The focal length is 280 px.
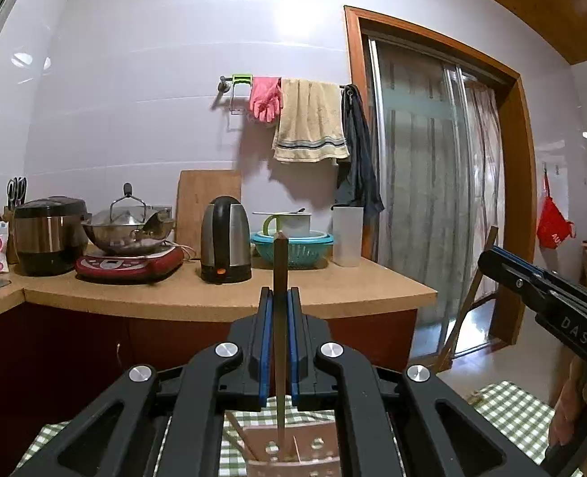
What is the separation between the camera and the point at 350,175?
1.09 meters

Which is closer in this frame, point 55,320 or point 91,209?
point 55,320

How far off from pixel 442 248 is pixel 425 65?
121.8 cm

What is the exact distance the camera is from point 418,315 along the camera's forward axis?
1608 millimetres

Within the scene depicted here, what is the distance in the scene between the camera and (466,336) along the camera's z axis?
1.78 metres

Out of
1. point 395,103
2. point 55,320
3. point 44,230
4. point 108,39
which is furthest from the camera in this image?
point 395,103

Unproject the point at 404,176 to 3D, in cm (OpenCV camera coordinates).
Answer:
(66.1, -36.3, 152.3)

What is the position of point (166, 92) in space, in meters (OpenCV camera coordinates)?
(-0.557, -0.647, 1.010)

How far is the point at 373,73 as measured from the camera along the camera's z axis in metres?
1.25

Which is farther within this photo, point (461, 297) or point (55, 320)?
point (461, 297)

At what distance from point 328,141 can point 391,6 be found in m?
1.09

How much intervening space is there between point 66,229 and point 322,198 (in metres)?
1.00

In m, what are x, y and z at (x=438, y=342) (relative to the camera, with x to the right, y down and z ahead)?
(0.991, 0.713, 1.611)

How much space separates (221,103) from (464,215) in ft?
4.95

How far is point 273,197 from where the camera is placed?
3.755 feet

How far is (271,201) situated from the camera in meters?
1.14

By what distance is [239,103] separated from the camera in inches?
42.29

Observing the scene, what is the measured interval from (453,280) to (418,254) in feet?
1.03

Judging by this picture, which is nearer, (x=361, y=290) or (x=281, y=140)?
(x=361, y=290)

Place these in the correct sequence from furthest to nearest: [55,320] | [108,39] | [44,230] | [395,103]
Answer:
[395,103], [108,39], [44,230], [55,320]

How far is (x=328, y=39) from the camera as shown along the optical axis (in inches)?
43.29

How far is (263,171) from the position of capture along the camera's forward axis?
3.695ft

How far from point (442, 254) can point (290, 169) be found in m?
1.16
